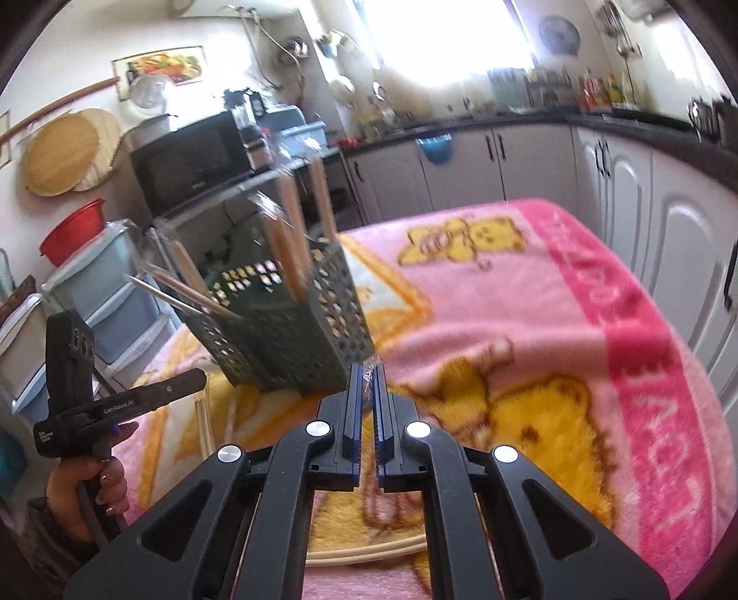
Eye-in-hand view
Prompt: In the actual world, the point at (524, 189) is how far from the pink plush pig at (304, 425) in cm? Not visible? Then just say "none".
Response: none

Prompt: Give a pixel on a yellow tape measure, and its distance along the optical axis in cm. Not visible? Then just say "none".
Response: none

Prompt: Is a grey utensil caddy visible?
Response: yes

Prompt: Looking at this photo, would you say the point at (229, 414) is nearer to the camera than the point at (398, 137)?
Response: yes

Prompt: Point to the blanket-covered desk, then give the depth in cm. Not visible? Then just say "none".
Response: (531, 296), 27.4 cm

